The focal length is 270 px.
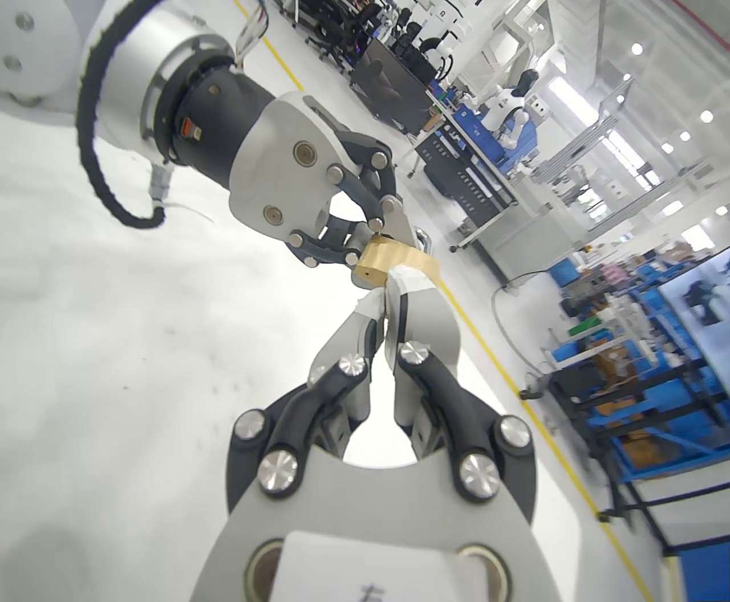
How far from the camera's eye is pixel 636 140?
239.2 cm

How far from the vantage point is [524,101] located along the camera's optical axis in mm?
3021

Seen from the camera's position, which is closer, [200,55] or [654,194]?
[200,55]

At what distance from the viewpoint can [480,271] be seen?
2.90 m

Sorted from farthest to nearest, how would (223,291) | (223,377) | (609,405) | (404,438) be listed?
1. (609,405)
2. (404,438)
3. (223,291)
4. (223,377)

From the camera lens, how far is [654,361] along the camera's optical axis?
192.6 cm

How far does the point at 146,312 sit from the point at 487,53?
22.424 ft

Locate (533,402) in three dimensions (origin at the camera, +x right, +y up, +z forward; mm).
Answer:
(1249, -901, 1988)

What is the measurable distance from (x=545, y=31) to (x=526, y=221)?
4.90 metres

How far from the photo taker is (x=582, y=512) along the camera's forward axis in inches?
61.86

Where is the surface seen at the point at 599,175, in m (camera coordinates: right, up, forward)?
(2.484, 1.151, 2.787)

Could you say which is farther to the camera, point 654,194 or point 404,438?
point 654,194

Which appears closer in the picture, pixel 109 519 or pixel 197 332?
pixel 109 519

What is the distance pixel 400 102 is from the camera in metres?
3.73

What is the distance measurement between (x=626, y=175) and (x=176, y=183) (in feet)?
12.77

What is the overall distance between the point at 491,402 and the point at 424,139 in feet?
9.15

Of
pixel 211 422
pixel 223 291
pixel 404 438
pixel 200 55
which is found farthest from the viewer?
pixel 404 438

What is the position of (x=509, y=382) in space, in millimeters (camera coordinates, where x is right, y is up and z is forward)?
(1035, -724, 1946)

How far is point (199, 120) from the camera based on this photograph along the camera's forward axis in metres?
0.15

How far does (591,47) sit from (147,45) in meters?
7.38

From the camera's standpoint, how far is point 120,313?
21.5cm

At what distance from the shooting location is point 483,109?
308.6 cm

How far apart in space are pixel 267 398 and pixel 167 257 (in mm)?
172
